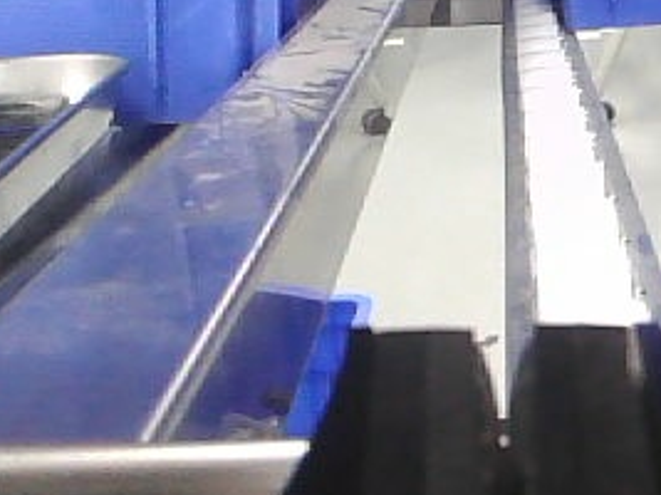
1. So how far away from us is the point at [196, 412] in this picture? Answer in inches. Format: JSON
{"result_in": 8}
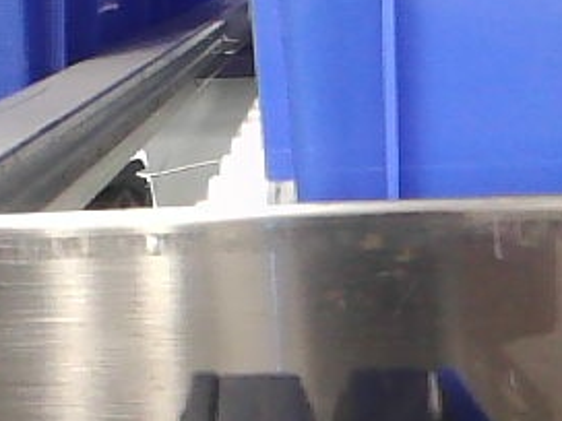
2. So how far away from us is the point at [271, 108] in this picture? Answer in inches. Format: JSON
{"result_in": 10}
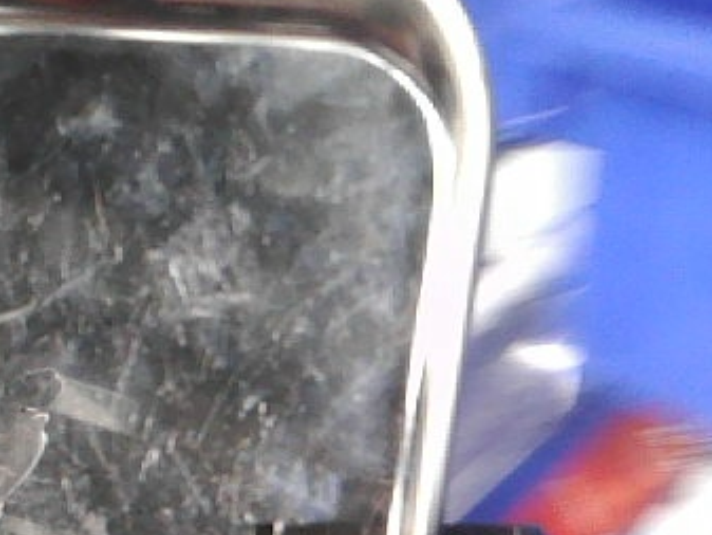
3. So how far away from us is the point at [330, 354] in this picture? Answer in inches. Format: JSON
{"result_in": 6}
